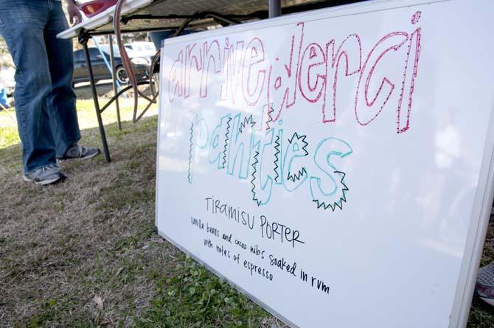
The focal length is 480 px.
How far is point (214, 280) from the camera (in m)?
1.866
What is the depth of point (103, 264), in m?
2.033
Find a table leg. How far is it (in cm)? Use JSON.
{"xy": [96, 103], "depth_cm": 296.5}
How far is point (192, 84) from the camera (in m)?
1.918
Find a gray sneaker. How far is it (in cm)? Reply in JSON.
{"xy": [45, 175], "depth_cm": 276.3}
